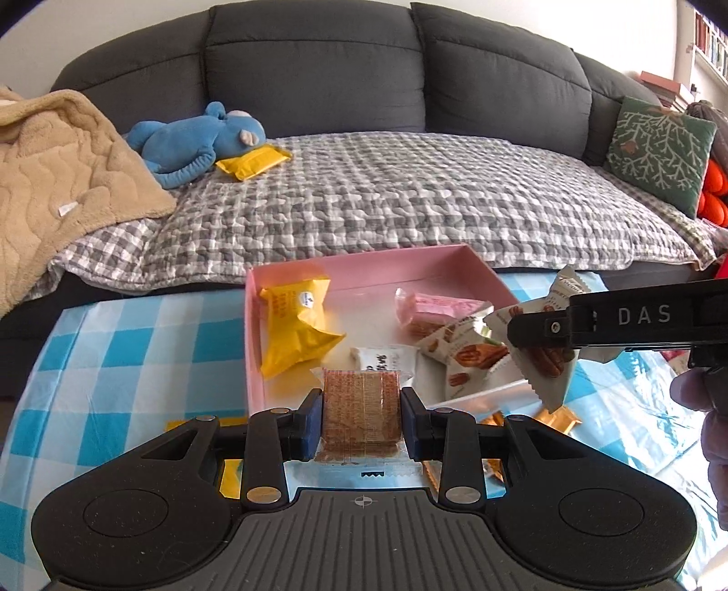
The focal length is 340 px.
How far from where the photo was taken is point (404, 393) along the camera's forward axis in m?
0.131

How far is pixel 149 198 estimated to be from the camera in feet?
1.426

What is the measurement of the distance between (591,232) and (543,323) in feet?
1.461

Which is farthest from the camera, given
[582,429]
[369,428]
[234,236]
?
[234,236]

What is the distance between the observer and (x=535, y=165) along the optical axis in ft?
2.157

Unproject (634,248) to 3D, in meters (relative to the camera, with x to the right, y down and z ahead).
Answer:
(0.498, -0.122, 0.474)

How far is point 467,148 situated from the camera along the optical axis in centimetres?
68.7

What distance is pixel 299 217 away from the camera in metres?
0.402

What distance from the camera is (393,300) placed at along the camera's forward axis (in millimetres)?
368

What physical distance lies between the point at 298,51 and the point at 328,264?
2.208 ft

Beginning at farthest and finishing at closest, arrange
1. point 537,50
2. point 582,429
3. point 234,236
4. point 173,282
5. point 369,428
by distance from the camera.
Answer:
point 537,50
point 234,236
point 173,282
point 582,429
point 369,428

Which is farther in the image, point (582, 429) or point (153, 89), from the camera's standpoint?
point (153, 89)

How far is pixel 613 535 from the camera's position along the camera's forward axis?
0.039 metres

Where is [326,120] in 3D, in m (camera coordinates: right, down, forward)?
(-0.094, -0.467, 0.721)

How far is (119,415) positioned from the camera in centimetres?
23.9

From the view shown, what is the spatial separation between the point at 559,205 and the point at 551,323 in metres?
0.436

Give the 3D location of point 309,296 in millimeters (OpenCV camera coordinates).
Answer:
(-50, -16, 304)

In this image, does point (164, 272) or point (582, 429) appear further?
point (164, 272)

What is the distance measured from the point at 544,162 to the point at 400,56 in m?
0.470

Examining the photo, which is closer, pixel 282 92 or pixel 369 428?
pixel 369 428

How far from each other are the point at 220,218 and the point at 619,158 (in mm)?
1141

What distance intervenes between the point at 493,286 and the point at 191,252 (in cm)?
35.1

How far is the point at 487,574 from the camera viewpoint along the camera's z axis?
0.128ft
